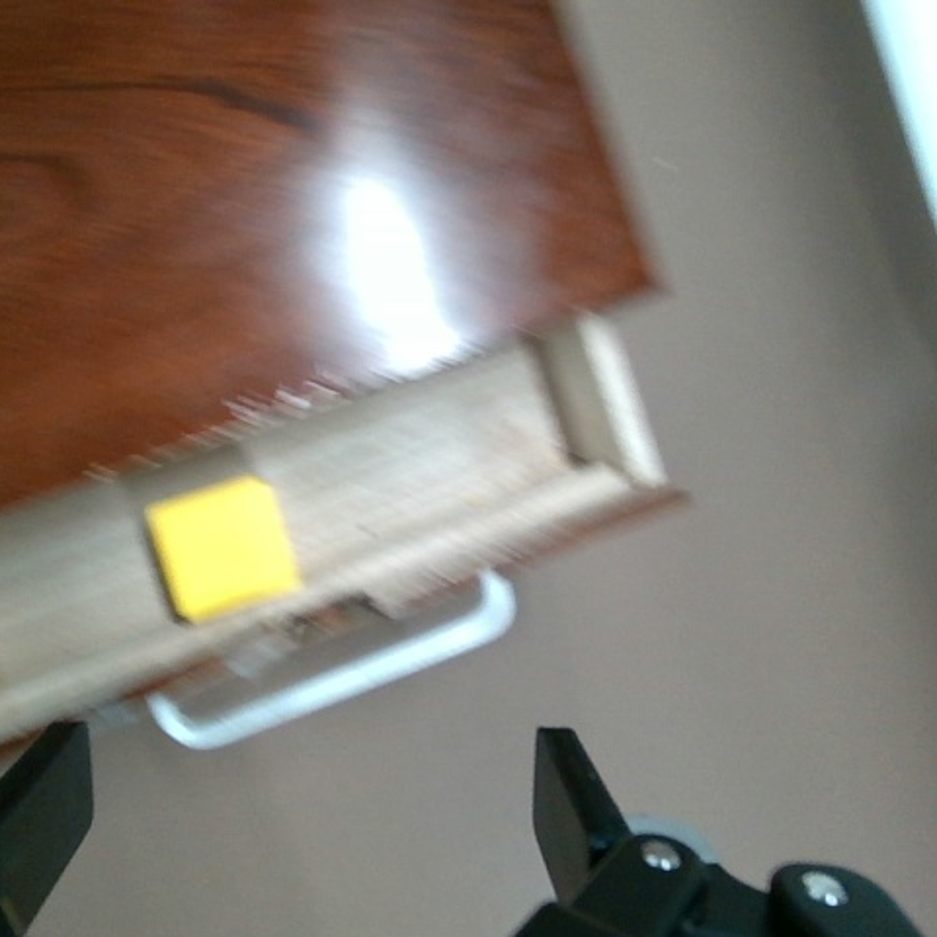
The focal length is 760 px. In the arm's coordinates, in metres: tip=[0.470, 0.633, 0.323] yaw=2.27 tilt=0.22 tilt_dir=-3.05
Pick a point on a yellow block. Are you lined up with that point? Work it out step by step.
Yellow block: pixel (219, 535)
Going straight down, the gripper lands at: (294, 629)
Offset right in the picture ~ -0.034 m
Offset up in the picture ~ 0.042 m
Picture right, in the arm's axes = (cos(yaw), sin(yaw)) = (cos(2.27), sin(2.27)) = (-0.644, 0.765)
Picture up, in the arm's axes = (-sin(yaw), cos(yaw)) = (-0.765, -0.644)
Move = offset right * picture right + offset up * picture up = -0.034 * (-0.644, 0.765) + 0.042 * (-0.765, -0.644) = (-0.010, -0.053) m
New position = tip + move = (0.470, 0.633) + (-0.010, -0.053) = (0.460, 0.580) m
Length of the move = sqrt((-0.010)**2 + (-0.053)**2) = 0.054 m
Lined up (within 0.02 m)? 0.054 >= 0.02, so no
